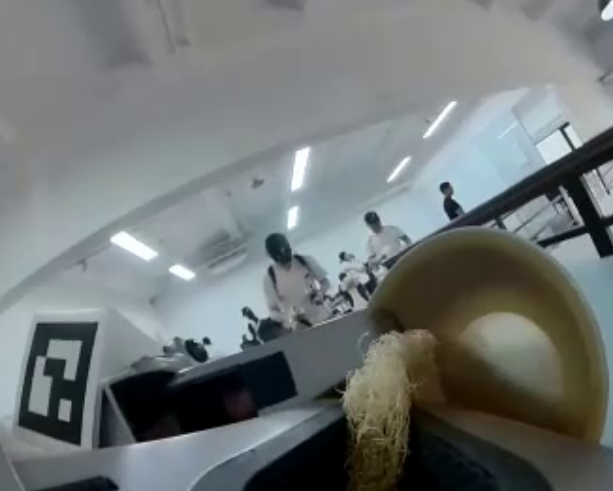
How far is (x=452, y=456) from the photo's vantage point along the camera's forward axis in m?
0.059

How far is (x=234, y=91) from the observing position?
87.97 inches

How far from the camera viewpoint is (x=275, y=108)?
224.7 cm

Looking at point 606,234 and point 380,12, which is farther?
point 380,12

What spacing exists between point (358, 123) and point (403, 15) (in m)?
1.888

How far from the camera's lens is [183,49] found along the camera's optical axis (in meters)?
2.270

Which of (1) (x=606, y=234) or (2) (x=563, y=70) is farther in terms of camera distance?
(2) (x=563, y=70)

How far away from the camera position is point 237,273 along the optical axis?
251.48 inches

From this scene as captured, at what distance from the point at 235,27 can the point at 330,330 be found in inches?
125.19

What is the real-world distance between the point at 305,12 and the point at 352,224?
423.9 cm

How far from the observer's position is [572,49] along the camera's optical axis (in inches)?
132.45

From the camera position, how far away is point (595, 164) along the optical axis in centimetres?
51.0

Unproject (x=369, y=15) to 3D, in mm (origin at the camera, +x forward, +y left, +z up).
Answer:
(2706, -580, 2637)

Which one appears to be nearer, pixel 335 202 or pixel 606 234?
pixel 606 234

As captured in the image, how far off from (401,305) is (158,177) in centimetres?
221.2

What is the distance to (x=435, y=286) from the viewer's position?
0.448 feet

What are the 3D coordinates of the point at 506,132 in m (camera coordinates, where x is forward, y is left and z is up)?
(4.555, -3.886, 2.366)

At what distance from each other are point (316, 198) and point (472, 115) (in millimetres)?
3782

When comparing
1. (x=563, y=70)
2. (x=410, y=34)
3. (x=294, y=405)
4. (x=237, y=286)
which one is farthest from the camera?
(x=237, y=286)

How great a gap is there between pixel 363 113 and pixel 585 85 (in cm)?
521.7

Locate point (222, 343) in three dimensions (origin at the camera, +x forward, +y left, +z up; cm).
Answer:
(598.6, 184.3, -206.0)

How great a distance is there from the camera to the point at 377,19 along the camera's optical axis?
2707 mm

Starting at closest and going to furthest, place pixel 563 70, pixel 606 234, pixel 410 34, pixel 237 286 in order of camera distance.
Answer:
pixel 606 234 < pixel 410 34 < pixel 563 70 < pixel 237 286
